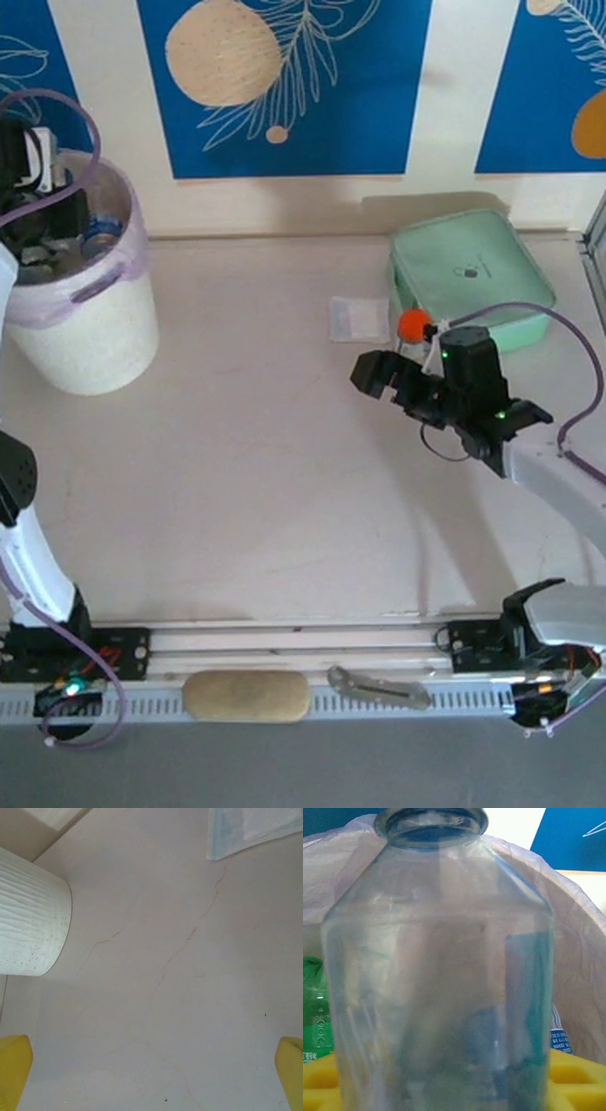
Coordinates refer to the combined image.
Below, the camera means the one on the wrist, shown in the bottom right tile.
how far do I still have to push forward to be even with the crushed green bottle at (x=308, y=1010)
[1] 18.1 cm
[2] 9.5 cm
2
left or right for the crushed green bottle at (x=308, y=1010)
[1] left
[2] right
1
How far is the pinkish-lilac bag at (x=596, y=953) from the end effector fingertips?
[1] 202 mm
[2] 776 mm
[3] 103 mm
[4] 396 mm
3
